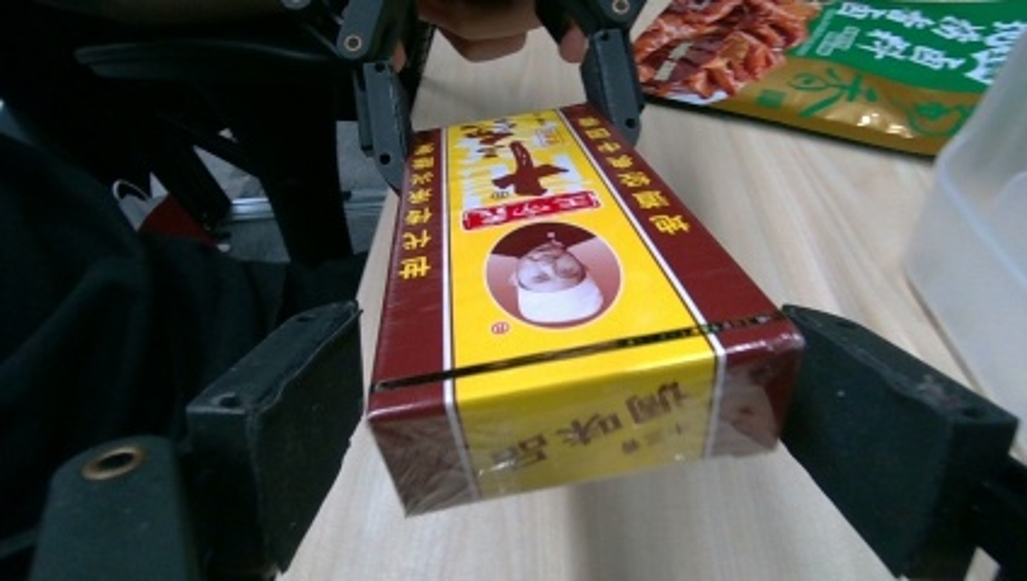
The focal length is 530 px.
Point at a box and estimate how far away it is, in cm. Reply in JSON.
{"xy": [587, 359], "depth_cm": 8.0}
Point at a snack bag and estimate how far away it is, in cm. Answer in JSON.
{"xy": [868, 71], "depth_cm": 28.8}
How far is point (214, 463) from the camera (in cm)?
6.4
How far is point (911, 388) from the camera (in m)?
0.064
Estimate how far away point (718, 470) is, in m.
0.173
